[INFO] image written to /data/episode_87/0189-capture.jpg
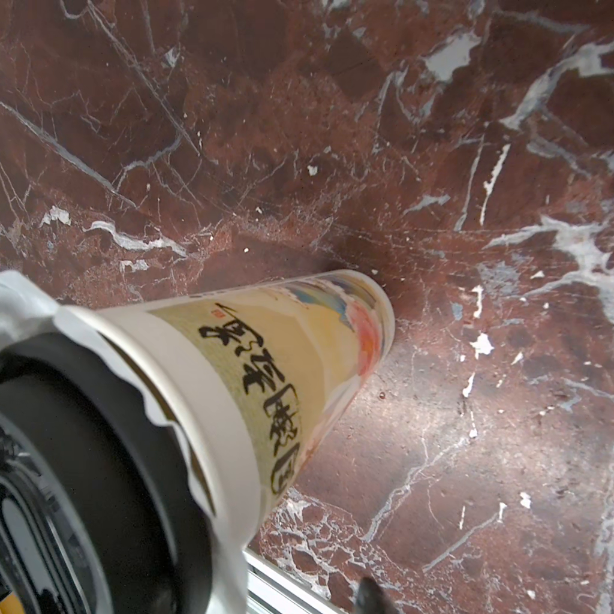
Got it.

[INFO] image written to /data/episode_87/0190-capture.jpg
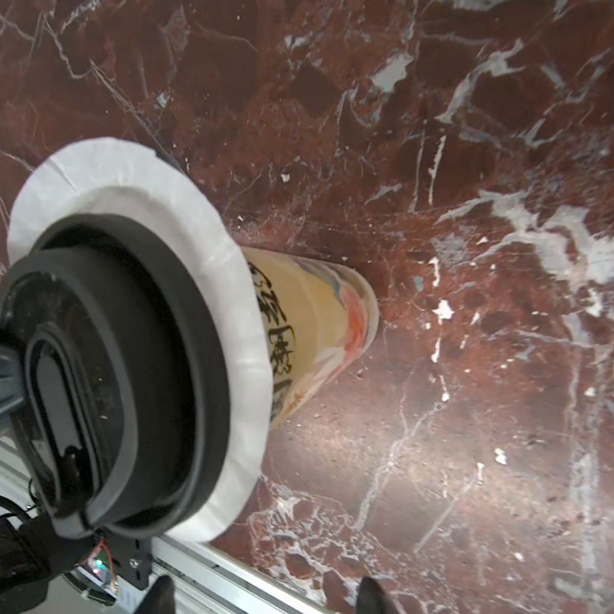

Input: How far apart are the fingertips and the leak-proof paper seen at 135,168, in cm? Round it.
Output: I estimate 11 cm.
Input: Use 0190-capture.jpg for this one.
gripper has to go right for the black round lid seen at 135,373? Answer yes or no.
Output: no
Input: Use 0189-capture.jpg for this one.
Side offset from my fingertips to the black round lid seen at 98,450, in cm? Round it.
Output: Should be 4 cm to the left.
